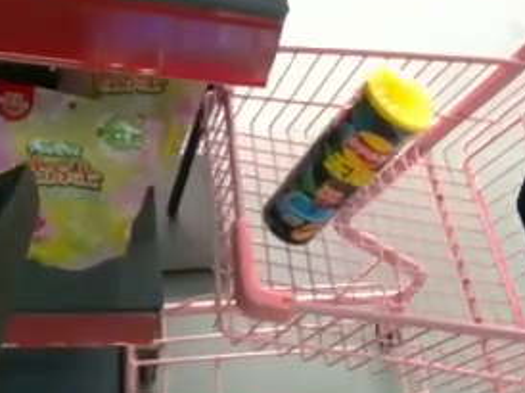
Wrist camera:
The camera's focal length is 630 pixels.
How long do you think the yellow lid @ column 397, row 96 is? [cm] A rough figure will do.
Approximately 7 centimetres.

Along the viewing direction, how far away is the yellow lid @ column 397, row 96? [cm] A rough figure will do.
Approximately 53 centimetres.

